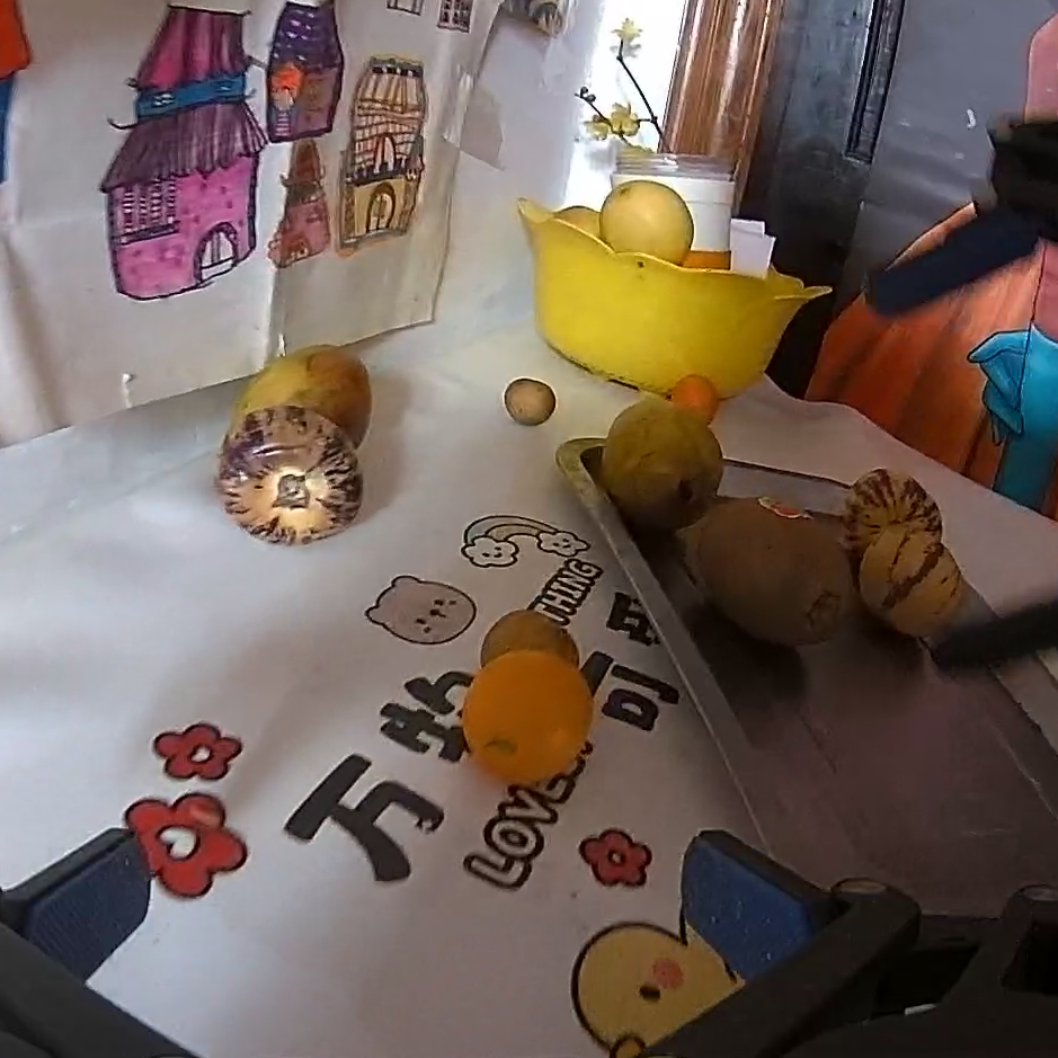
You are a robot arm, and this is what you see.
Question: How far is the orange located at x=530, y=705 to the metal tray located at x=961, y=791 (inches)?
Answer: 6.6

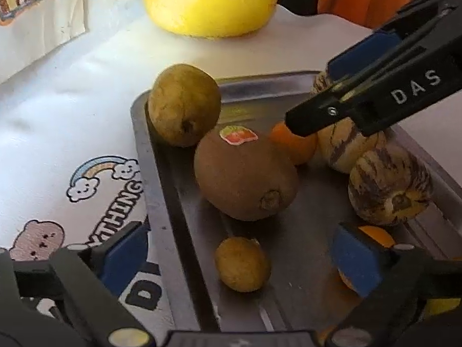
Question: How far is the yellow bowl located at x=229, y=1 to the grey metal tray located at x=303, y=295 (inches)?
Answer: 12.5

